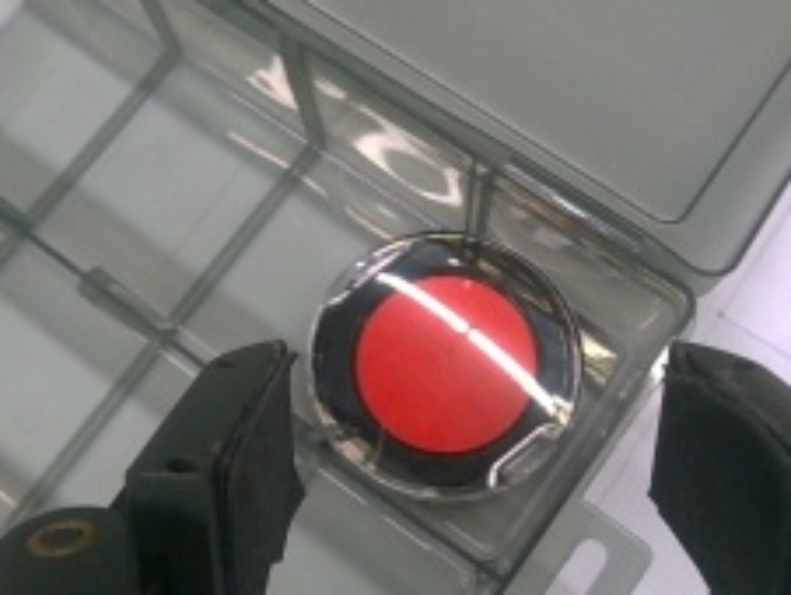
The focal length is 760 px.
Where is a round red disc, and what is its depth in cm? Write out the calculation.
Location: (446, 393)
Edge pixels: (355, 365), (533, 365)
Apparent size = 533 - 355 = 178 px
True size ~ 3.9 cm
Depth = focal length * true size / apparent size = 760 * 3.9 / 178 = 16.7 cm
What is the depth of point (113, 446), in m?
0.181
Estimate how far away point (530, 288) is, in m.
0.171
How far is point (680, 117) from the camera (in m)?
0.193
